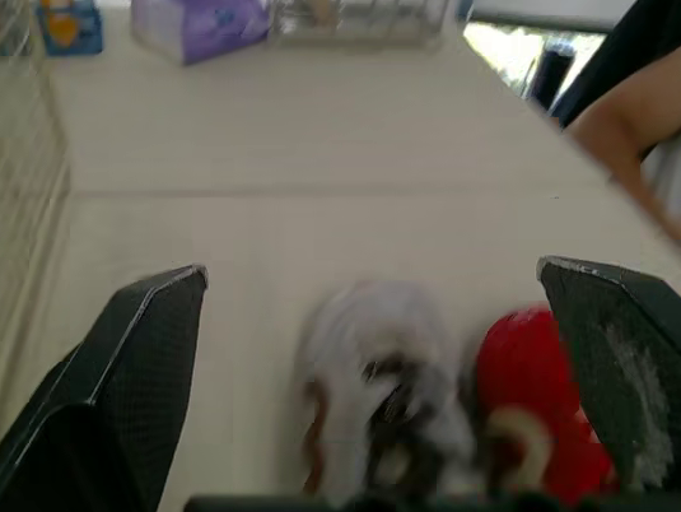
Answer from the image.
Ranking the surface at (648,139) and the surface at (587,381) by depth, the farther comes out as the surface at (648,139).
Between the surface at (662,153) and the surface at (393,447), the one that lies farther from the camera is the surface at (662,153).
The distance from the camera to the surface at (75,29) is 18.2 in.
